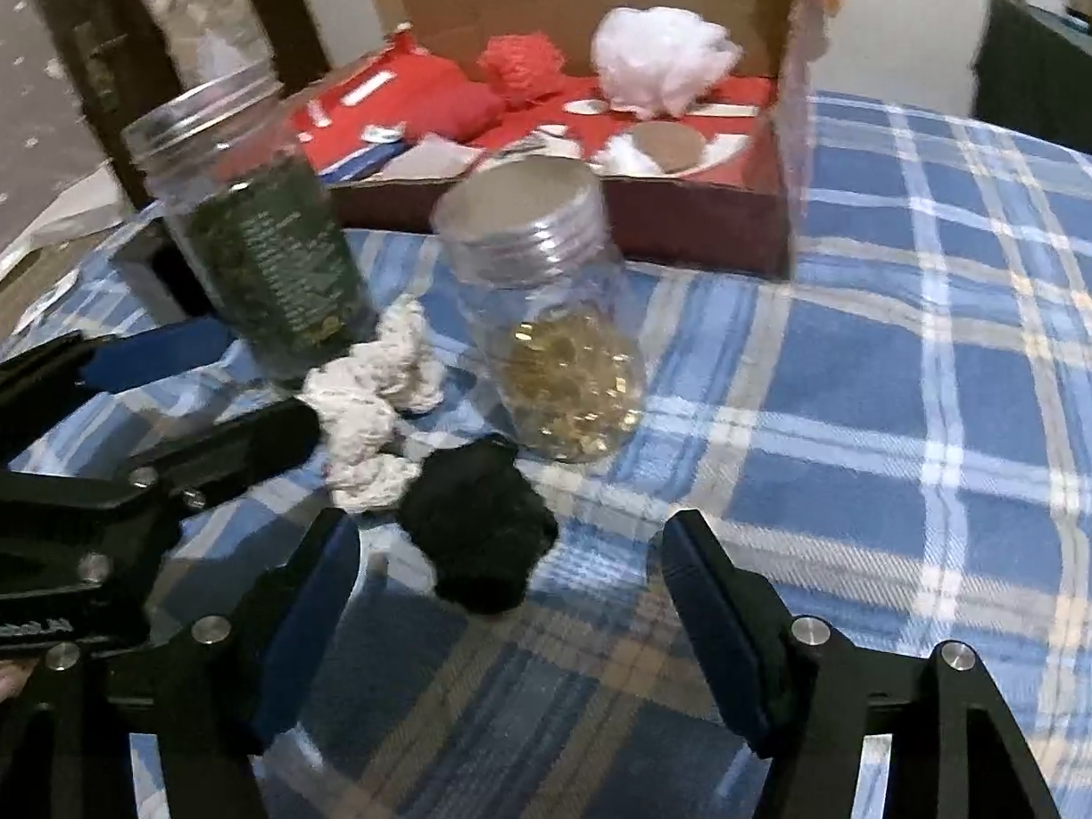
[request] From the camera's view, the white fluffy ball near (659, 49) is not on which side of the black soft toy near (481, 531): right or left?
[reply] left
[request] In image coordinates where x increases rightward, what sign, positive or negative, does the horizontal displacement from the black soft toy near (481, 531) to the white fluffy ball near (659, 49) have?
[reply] positive
